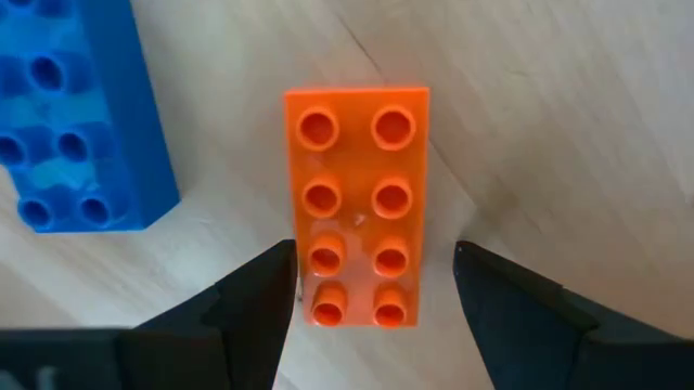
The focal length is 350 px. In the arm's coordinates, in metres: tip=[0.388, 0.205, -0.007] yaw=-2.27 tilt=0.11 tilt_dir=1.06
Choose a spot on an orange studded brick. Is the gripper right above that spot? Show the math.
Orange studded brick: pixel (355, 206)
Where the gripper would land: (379, 251)
Offset right in the picture: about -0.007 m
Offset up in the picture: about 0.022 m
Picture right, in the arm's axes = (cos(yaw), sin(yaw)) = (cos(-2.27), sin(-2.27)) = (-0.644, -0.765)
Picture up, in the arm's axes = (-sin(yaw), cos(yaw)) = (0.765, -0.644)
Move = offset right * picture right + offset up * picture up = -0.007 * (-0.644, -0.765) + 0.022 * (0.765, -0.644) = (0.021, -0.009) m
Target = tip + move = (0.388, 0.205) + (0.021, -0.009) = (0.409, 0.196) m
Length of the move = sqrt(0.021^2 + (-0.009)^2) = 0.023 m
Lined up (within 0.02 m)? 0.023 >= 0.02, so no
